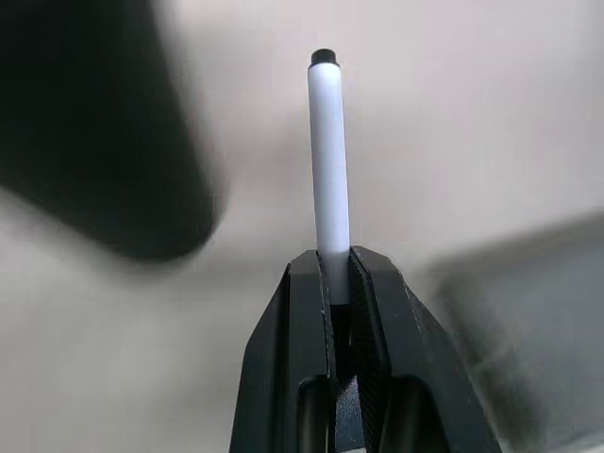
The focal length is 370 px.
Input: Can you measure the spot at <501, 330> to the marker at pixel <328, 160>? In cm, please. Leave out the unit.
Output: 9.1
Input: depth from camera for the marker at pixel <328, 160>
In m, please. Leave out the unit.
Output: 0.088
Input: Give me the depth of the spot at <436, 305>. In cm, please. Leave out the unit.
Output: 13.6
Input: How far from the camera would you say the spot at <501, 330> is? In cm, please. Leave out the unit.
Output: 12.8
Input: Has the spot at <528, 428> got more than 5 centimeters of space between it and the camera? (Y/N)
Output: Y
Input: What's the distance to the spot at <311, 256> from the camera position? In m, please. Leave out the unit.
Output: 0.088
